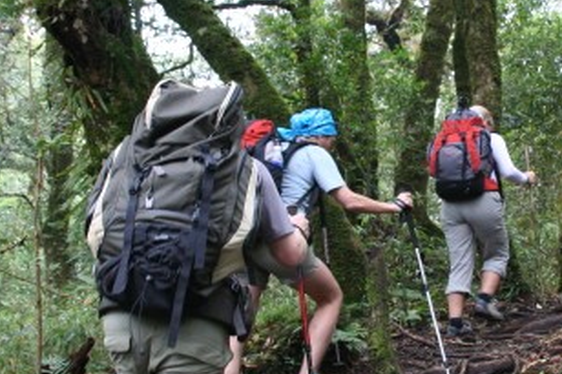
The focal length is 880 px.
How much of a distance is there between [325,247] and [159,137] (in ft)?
11.9

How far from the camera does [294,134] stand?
6.48 m

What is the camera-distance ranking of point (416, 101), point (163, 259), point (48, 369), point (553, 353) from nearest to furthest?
point (163, 259), point (553, 353), point (48, 369), point (416, 101)

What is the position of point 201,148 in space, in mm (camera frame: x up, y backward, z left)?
(165, -3848, 332)

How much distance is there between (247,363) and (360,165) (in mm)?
3901

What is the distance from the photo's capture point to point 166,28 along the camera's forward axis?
14.4 m

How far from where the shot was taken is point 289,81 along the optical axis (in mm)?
11599

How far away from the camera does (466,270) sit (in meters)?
8.16

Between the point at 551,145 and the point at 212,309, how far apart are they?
13113 millimetres

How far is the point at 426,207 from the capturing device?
41.3 ft

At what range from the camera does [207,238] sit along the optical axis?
3.69 m

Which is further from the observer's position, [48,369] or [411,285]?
[411,285]

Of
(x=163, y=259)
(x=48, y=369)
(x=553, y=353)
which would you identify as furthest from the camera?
(x=48, y=369)

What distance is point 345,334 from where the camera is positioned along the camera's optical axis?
285 inches

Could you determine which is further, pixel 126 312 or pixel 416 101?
pixel 416 101

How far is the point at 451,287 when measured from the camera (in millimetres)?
8137

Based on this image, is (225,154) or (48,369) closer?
(225,154)

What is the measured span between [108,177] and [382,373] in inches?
108

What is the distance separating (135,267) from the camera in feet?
12.3

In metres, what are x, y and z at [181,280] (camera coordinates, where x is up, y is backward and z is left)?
(-0.38, -3.68, 0.40)

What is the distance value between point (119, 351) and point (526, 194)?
13.4 m

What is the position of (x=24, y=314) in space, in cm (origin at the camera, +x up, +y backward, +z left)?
(-129, -932, 255)

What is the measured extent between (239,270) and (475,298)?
5702 mm
